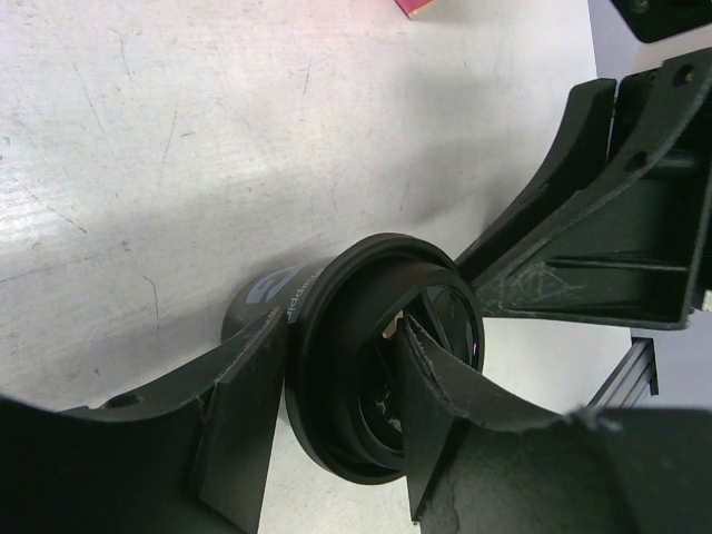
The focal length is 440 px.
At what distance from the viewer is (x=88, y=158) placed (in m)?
0.178

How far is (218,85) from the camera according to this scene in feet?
0.701

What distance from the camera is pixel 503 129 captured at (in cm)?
38.3

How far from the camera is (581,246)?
171mm

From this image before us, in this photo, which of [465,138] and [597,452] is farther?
[465,138]

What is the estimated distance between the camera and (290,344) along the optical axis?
0.139 meters

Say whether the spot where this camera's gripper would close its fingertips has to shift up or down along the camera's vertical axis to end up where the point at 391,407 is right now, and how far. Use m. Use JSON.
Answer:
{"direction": "down", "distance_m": 0.027}

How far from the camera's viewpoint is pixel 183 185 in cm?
20.3

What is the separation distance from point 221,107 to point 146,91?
0.035 metres

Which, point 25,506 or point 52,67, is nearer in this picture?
point 25,506

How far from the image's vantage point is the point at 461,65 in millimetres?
342

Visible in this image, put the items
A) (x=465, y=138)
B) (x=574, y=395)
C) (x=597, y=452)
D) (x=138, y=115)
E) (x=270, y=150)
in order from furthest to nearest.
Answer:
(x=574, y=395)
(x=465, y=138)
(x=270, y=150)
(x=138, y=115)
(x=597, y=452)

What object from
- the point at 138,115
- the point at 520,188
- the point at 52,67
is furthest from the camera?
the point at 520,188

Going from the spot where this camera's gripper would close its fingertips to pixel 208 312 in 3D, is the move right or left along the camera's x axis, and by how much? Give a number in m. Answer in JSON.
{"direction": "left", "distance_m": 0.065}

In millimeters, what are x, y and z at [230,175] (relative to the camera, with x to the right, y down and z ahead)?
(-61, -48, 219)

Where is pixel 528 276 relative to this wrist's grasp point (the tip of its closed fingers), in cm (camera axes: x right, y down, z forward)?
(7.4, -1.5, 2.3)

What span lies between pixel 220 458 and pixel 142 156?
0.156m

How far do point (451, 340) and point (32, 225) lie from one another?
0.541 feet

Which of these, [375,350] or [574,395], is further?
[574,395]

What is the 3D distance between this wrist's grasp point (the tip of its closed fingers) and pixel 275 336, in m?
0.028

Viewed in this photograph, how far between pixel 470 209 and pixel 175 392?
307 mm

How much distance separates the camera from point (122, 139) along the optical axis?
0.611 ft

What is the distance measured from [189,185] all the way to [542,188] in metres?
0.163

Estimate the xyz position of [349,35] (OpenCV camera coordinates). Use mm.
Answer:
(-2, -146, 269)

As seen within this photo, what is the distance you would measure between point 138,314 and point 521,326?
1.079 feet

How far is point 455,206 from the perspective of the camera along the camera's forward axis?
13.30 inches

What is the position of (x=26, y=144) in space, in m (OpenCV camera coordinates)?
(-0.125, -0.049, 0.165)
